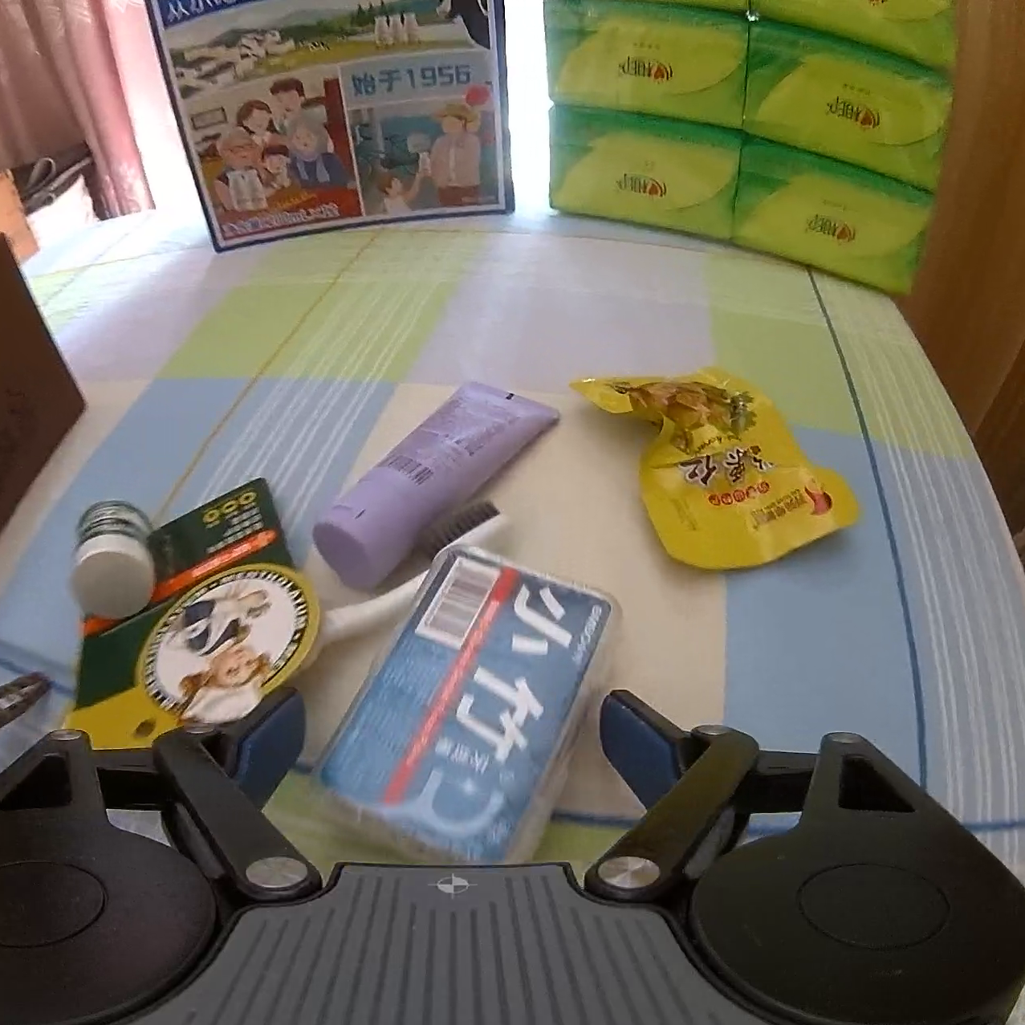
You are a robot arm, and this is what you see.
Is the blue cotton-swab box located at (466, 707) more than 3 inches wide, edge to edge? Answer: no
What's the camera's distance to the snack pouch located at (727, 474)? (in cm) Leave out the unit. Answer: 20.2
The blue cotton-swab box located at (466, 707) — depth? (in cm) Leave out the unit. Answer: 14.3
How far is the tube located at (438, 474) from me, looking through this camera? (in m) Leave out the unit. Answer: 0.201
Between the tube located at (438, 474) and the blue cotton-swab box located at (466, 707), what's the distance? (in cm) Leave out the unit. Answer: 8.6
